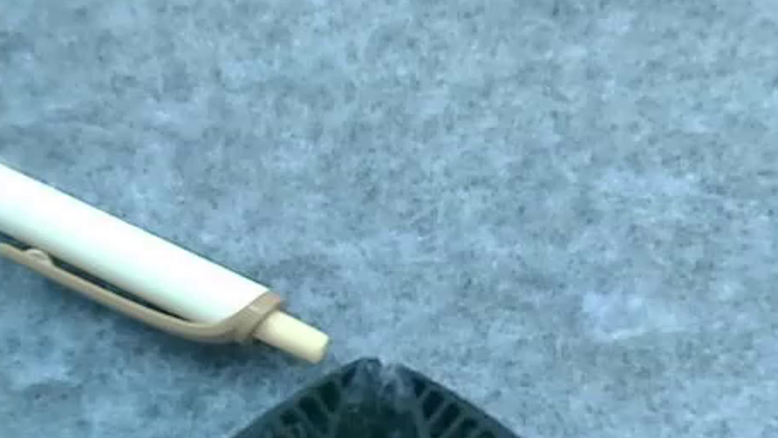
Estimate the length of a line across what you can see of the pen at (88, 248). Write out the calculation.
Real span ≈ 1.4 cm
Edges: (70, 287), (105, 213)
Span in the image = sqrt((105 - 70)^2 + (287 - 213)^2) = 82 px
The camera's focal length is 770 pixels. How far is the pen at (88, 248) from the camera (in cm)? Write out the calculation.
Distance = focal length * real span / span in the image = 770 * 1.4 / 82 = 13.1 cm
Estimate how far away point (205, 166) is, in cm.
14.0
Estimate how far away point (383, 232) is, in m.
0.138
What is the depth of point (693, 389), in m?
0.134
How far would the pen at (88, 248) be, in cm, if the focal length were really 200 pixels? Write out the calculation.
Distance = focal length * real span / span in the image = 200 * 1.4 / 82 = 3.4 cm
